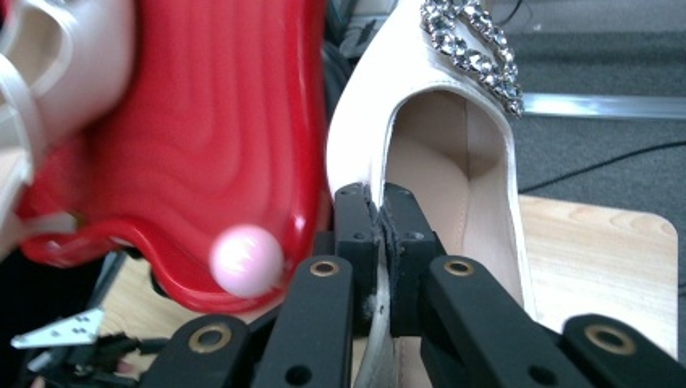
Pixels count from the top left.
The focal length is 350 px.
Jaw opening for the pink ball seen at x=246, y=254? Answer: It's about 3.2 centimetres across.
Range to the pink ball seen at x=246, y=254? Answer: 15.3 centimetres from the camera.
